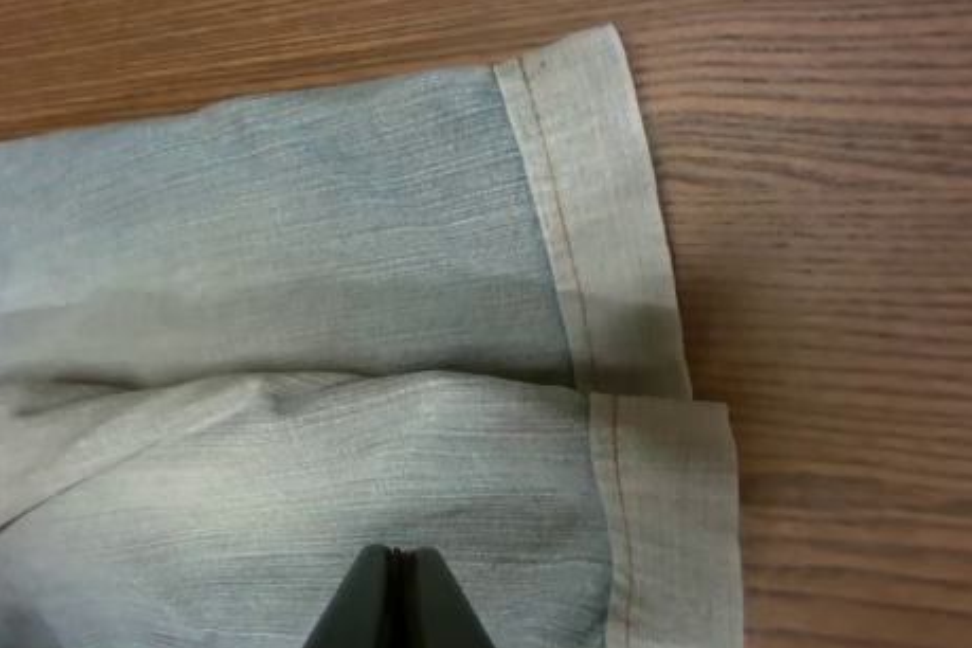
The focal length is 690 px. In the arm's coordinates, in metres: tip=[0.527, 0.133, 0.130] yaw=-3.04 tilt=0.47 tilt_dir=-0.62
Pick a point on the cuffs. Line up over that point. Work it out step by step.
Cuffs: pixel (627, 356)
Where the gripper would land: (542, 400)
Gap right in the picture ≈ 0.023 m
Gap up in the picture ≈ 0.013 m
Picture right, in the arm's axes = (cos(yaw), sin(yaw)) = (cos(-3.04), sin(-3.04)) = (-0.995, -0.101)
Picture up, in the arm's axes = (-sin(yaw), cos(yaw)) = (0.101, -0.995)
Move = gap right × picture right + gap up × picture up = 0.023 × (-0.995, -0.101) + 0.013 × (0.101, -0.995) = (-0.022, -0.015) m
New position = tip + move = (0.527, 0.133) + (-0.022, -0.015) = (0.505, 0.118) m
Length of the move = √((-0.022)² + (-0.015)²) = 0.027 m
Lined up before the move (within 0.02 m)? 0.027 ≥ 0.02, so no
